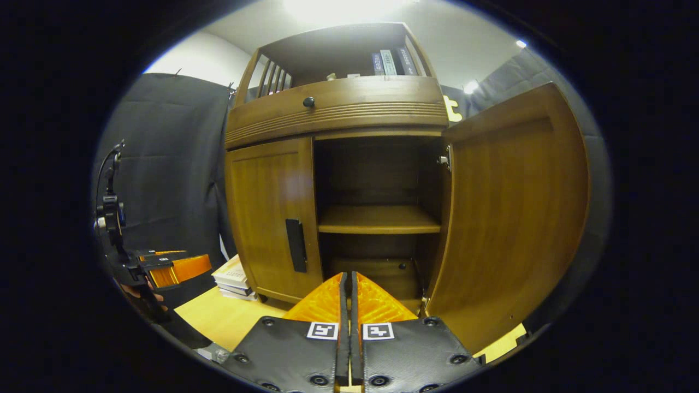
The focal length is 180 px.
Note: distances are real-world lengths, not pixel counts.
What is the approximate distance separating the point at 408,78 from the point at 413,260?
30.12 inches

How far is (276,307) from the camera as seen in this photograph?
0.51 m

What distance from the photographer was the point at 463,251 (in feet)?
0.81

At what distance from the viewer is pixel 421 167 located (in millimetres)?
560

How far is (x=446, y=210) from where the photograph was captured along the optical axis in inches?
12.69

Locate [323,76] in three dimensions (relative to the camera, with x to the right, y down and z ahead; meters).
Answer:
(-0.143, -0.745, 0.690)

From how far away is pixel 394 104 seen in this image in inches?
11.87

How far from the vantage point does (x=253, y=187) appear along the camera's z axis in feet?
1.37

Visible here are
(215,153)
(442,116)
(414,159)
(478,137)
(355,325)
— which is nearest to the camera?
(355,325)

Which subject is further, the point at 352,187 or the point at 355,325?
the point at 352,187

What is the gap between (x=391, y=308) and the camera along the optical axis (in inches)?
3.15

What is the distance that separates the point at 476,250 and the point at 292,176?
0.40 meters

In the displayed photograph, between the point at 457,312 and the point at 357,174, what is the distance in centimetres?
65.4

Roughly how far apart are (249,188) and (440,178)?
19.26 inches

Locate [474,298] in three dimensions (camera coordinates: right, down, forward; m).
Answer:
(0.190, 0.170, 0.176)

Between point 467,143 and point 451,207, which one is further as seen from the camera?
point 451,207

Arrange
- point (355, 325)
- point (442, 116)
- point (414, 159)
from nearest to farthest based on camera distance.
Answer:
1. point (355, 325)
2. point (442, 116)
3. point (414, 159)

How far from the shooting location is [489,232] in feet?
0.58

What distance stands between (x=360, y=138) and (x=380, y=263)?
60.2cm

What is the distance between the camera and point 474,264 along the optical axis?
20.4 centimetres

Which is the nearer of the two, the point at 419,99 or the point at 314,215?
the point at 419,99

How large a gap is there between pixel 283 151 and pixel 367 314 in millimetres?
396

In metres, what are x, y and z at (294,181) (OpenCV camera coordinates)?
(-0.130, -0.051, 0.390)
